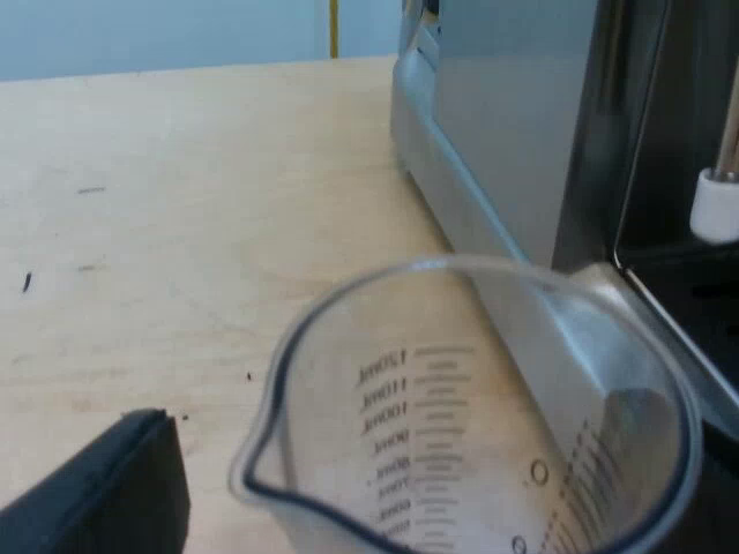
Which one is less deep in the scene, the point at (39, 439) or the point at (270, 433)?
the point at (270, 433)
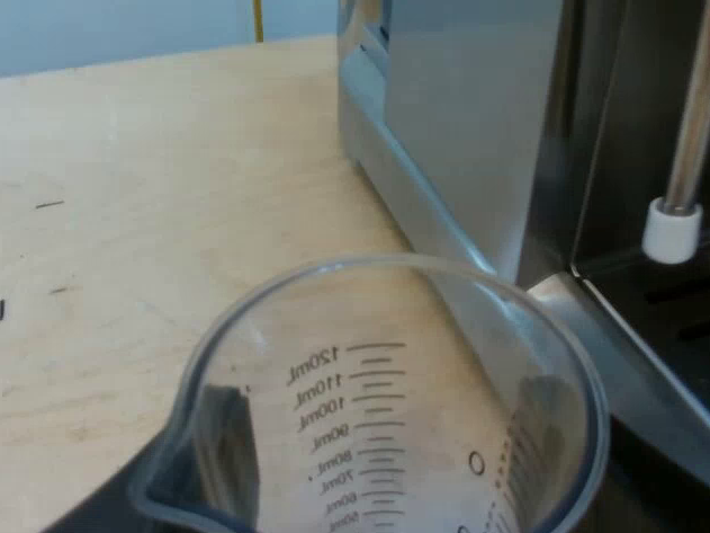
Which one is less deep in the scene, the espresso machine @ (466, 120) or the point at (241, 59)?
the espresso machine @ (466, 120)
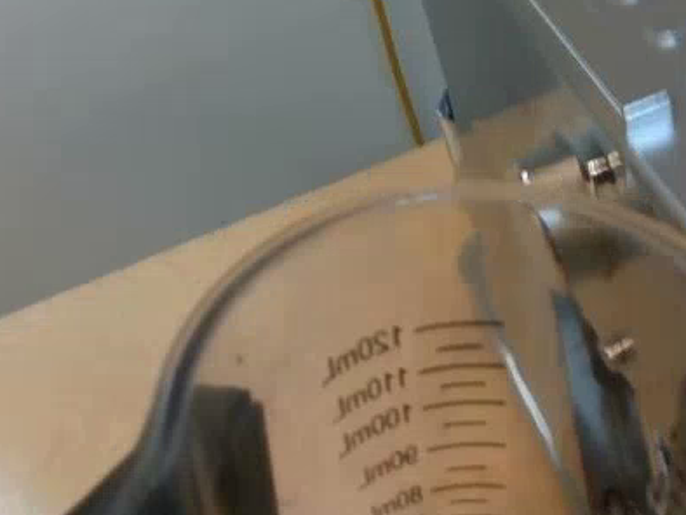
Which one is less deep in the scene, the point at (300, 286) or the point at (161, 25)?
the point at (300, 286)
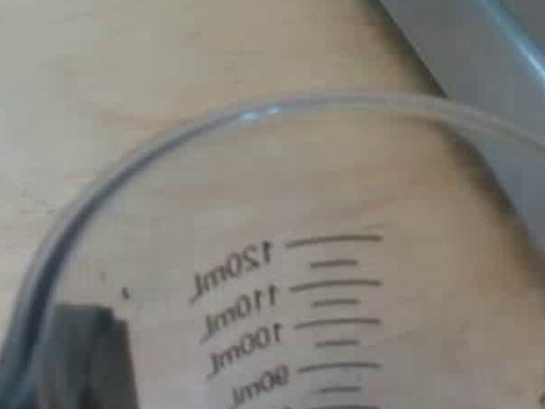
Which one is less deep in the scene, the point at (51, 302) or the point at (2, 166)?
the point at (51, 302)
